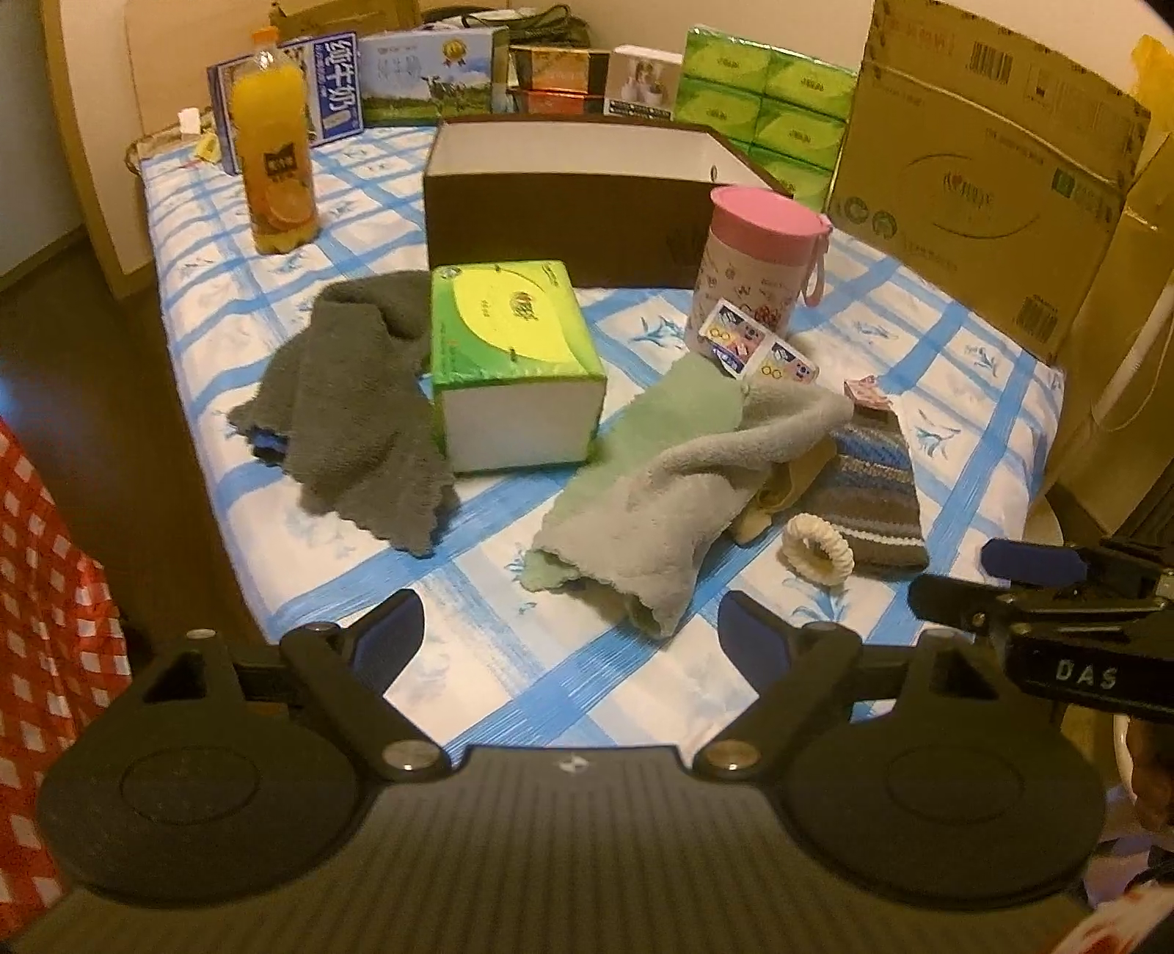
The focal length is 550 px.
- Which sits closer to the camera, the brown box at (609, 197) or the dark grey towel at (340, 389), in this frame?
= dark grey towel
- From where this photo was taken, how far away is the tissue pack at (519, 382) (cm)?
= 29.9
- Test: the tissue pack at (519, 382) width greater than 20 cm? Return a boolean.
= False
- Where along the depth axis is the paler grey cloth at (646, 534), counting from the camera (cm)?
= 27.5
- So how far is the dark grey towel at (340, 389) from the brown box at (609, 197) (cm)?
= 27.7
